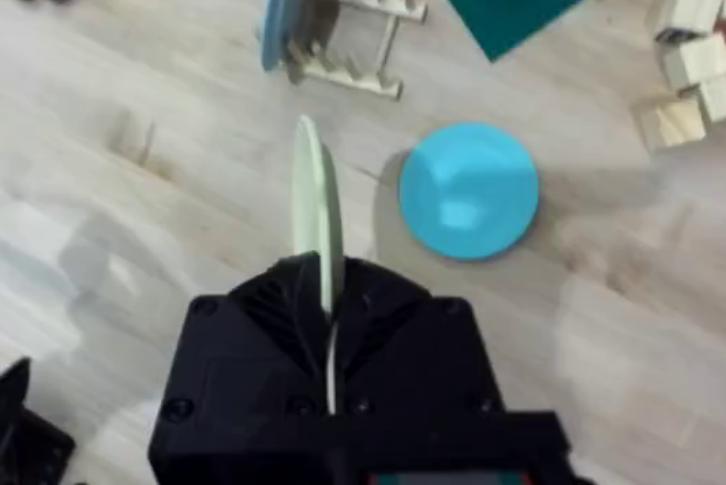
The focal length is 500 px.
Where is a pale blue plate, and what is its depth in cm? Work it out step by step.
Pixel: (470, 185)
Opposite edges: (399, 191), (538, 191)
Size in pixels = 538 - 399 = 139 px
Real size ≈ 11.4 cm
Depth = focal length · real size / size in pixels = 500 · 11.4 / 139 = 41.0 cm
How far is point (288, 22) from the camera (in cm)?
37.4
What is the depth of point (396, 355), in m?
0.133
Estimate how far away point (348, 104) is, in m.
0.449
